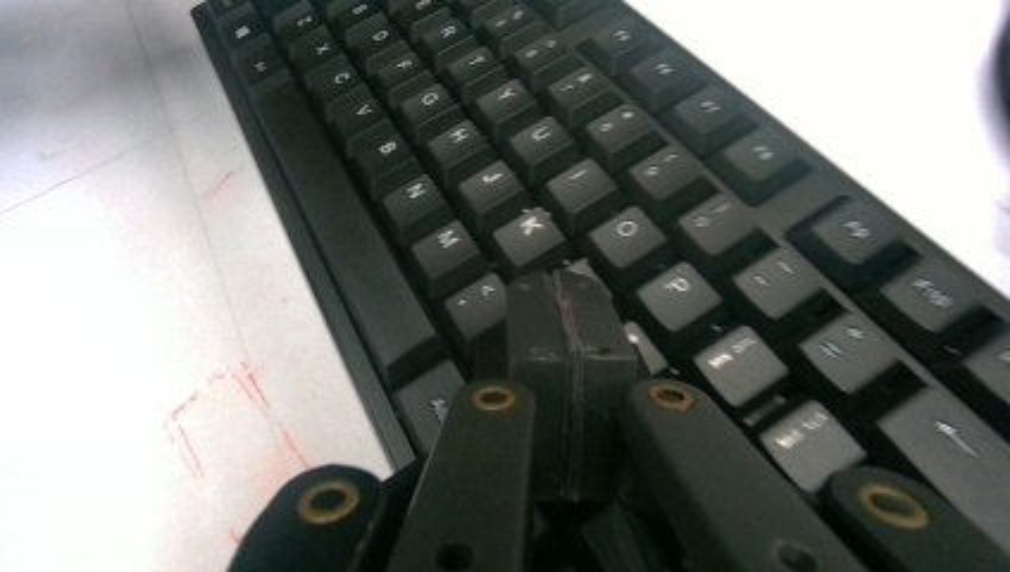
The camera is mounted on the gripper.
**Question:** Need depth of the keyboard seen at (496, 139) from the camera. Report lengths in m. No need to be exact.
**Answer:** 0.15 m

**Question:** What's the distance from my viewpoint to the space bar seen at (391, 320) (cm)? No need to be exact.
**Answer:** 12 cm

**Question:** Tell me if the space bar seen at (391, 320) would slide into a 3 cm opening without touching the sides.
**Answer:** yes

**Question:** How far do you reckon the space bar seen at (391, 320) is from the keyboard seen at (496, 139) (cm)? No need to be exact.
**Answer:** 6 cm

